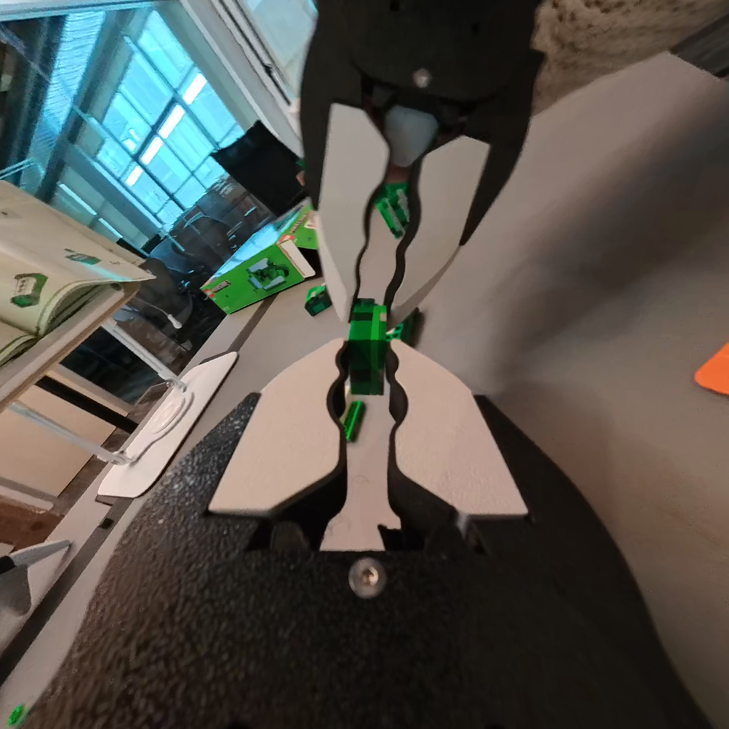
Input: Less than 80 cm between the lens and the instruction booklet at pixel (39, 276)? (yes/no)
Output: yes
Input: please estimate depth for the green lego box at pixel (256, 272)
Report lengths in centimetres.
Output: 54.5 cm
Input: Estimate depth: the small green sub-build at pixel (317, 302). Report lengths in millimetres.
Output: 394 mm
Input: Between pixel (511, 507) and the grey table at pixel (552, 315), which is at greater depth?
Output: the grey table at pixel (552, 315)
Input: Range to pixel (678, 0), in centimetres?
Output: 15.2 cm
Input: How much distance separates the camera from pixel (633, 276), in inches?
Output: 7.0 in
